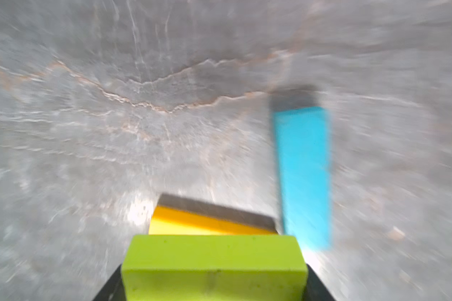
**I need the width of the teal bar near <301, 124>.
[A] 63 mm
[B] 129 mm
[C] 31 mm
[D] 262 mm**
C

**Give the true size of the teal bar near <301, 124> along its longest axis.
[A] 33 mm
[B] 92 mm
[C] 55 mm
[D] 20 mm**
B

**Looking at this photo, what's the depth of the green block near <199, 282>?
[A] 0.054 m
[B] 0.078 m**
B

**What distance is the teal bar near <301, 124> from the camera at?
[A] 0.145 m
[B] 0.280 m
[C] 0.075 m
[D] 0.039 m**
A

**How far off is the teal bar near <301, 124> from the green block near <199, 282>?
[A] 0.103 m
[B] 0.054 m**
A

